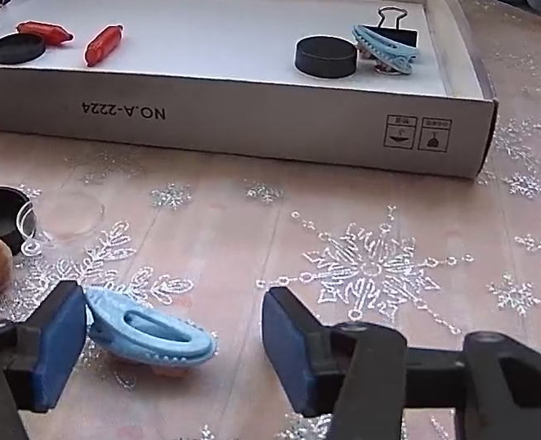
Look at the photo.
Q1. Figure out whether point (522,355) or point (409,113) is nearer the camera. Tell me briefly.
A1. The closer one is point (522,355).

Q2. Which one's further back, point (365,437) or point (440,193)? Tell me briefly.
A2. Point (440,193) sits farther back.

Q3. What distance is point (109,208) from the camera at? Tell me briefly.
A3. It's about 22.4cm away.

